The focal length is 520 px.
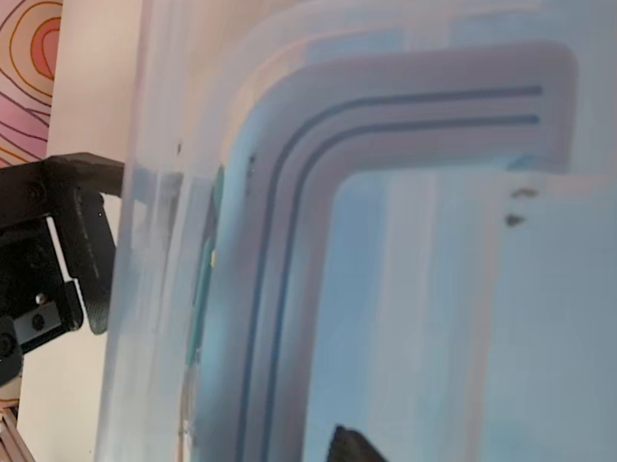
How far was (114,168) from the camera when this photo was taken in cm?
17.2

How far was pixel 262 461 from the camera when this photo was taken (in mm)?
102

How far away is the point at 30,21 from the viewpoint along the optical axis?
68.9 centimetres

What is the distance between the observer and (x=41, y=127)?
0.72 meters

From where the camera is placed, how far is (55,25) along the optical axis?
0.72 m

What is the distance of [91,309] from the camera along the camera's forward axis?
0.19 meters

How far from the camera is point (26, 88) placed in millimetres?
699
